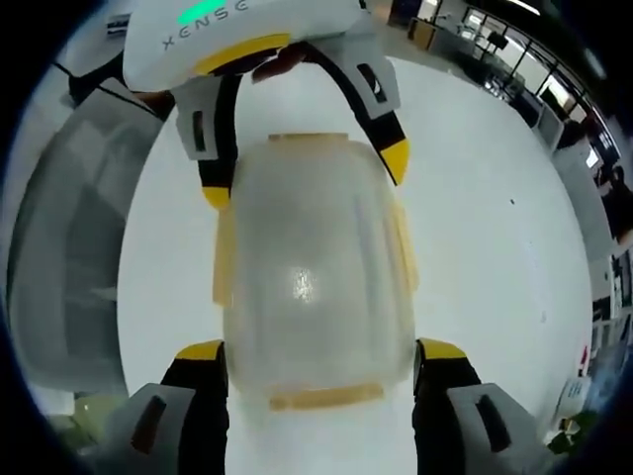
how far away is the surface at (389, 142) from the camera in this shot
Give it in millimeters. Depth: 112 mm.
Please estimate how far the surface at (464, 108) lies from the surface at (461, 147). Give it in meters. 0.198 m
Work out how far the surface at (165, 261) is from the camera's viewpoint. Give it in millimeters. It's 176 mm away.
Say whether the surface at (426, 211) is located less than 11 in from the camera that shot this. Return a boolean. True
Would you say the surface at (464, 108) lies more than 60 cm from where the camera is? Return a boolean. False
